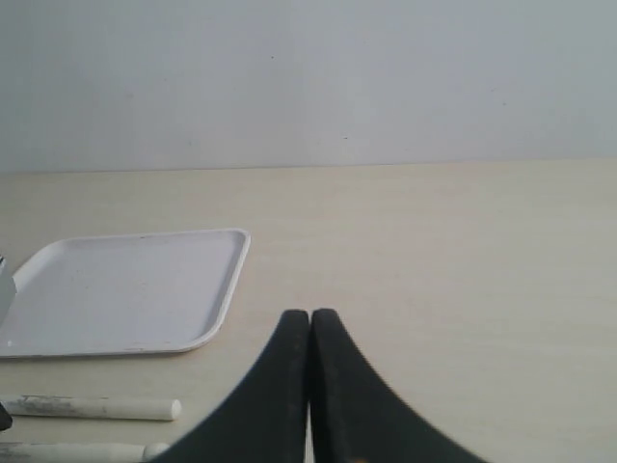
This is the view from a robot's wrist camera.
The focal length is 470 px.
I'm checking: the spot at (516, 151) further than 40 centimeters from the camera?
yes
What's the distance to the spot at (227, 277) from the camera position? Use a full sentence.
The distance from the camera to the spot at (227, 277) comes out to 48.1 centimeters.
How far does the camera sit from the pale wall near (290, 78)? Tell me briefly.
The pale wall near (290, 78) sits 63.6 centimeters from the camera.
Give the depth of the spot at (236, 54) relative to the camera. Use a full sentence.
The spot at (236, 54) appears at a camera distance of 63.1 centimeters.
